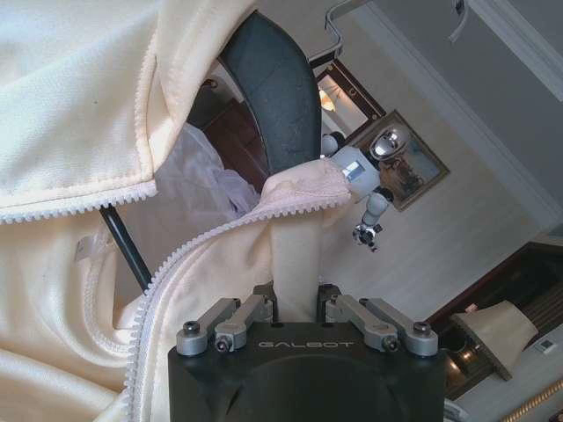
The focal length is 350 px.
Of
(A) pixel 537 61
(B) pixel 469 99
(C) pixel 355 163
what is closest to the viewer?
(C) pixel 355 163

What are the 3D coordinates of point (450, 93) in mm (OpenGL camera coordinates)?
(1650, 1139, -3266)

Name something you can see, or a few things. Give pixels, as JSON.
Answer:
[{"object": "cream shirt", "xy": [78, 114]}]

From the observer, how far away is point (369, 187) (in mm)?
1819

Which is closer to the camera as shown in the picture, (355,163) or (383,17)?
(355,163)

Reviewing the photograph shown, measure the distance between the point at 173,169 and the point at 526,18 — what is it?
259.8 cm

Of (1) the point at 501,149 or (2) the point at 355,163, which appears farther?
(1) the point at 501,149

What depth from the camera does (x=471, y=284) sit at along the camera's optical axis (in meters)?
3.25

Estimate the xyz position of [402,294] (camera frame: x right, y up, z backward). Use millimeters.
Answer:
(1213, -800, -3343)

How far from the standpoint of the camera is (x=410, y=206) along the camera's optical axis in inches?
131.35

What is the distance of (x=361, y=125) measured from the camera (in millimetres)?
3351

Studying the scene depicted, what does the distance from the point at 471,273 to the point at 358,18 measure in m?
2.73

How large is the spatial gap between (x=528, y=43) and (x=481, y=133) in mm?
1079

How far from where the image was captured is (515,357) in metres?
1.91

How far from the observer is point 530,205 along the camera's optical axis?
319.3 cm

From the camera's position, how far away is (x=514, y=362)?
1.91 meters

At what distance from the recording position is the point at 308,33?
135.90 inches

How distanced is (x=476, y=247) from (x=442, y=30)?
1954mm
